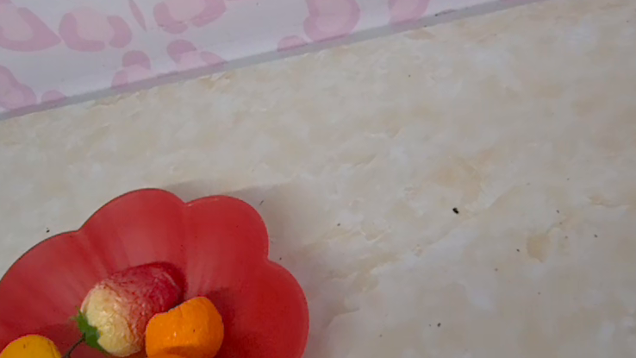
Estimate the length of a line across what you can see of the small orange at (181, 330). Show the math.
Physical size ≈ 5.0 cm
Endpoints: (146, 330), (223, 330)
Size in the image = 223 - 146 = 77 px
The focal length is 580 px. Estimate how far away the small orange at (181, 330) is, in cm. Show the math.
Distance from the camera = focal length · physical size / size in the image = 580 · 5.0 / 77 = 37.7 cm
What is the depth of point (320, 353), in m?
0.385
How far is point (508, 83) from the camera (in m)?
0.480
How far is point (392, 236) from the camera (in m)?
0.423
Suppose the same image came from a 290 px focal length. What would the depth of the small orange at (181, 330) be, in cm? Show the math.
Distance from the camera = focal length · physical size / size in the image = 290 · 5.0 / 77 = 18.8 cm
